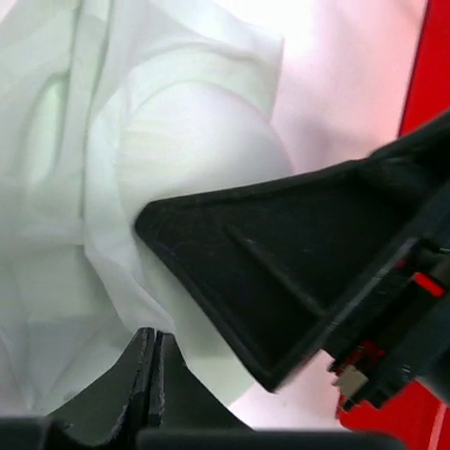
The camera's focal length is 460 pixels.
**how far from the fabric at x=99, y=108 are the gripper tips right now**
About 0.083 m.

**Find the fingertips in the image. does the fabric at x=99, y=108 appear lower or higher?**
Higher.

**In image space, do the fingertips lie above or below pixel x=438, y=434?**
Above.

